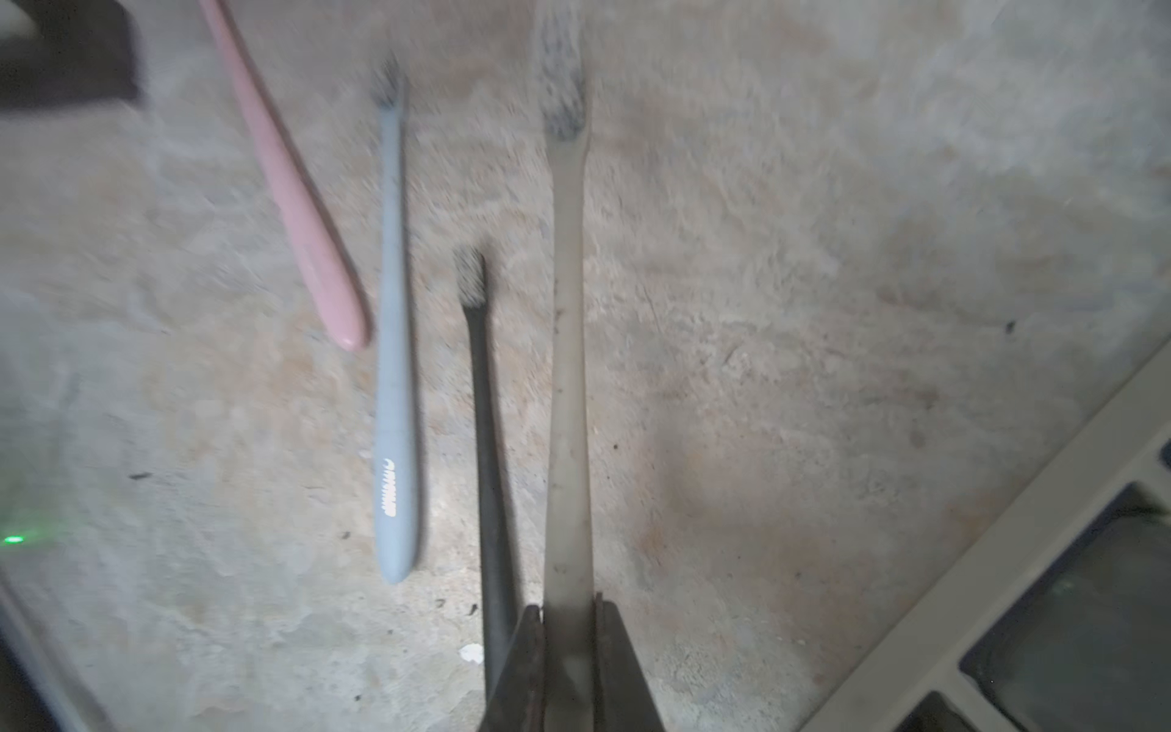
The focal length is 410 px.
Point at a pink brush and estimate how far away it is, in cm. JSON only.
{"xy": [315, 247], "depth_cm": 16.5}
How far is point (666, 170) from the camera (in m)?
0.16
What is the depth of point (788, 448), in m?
0.14
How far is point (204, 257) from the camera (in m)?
0.17
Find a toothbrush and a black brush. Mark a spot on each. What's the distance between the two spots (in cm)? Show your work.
Toothbrush: at (396, 435), depth ≈ 15.5 cm
Black brush: at (497, 583), depth ≈ 14.4 cm
Offset across the image ≈ 6.2 cm
Depth offset = 15.5 - 14.4 = 1.1 cm
Straight-line distance = sqrt(offset across the image^2 + depth offset^2) = sqrt(6.2^2 + 1.1^2) = 6.3 cm
